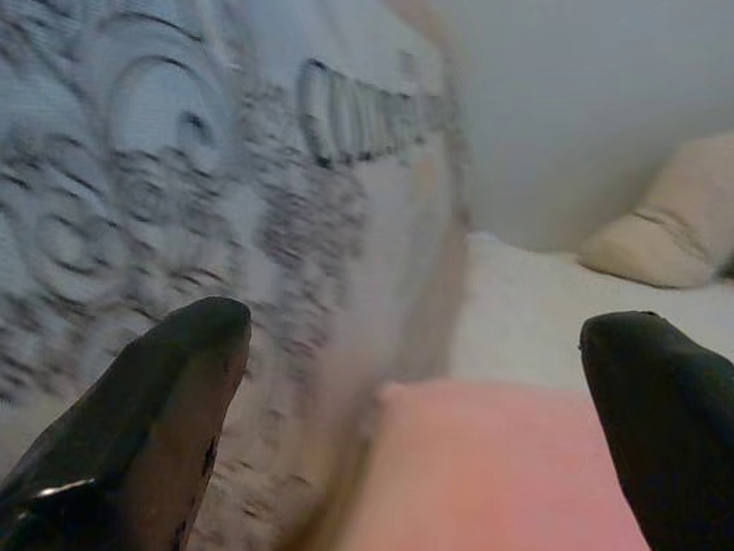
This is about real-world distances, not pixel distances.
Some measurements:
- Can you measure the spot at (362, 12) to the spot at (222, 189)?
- 0.252m
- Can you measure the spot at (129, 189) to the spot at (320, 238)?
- 0.127m
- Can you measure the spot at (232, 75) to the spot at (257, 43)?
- 0.029m
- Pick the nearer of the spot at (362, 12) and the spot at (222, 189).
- the spot at (222, 189)
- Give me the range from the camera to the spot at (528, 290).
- 0.855m
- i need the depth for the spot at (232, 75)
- 0.183m
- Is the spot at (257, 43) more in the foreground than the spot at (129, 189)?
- no
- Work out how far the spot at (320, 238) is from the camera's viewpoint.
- 0.253m
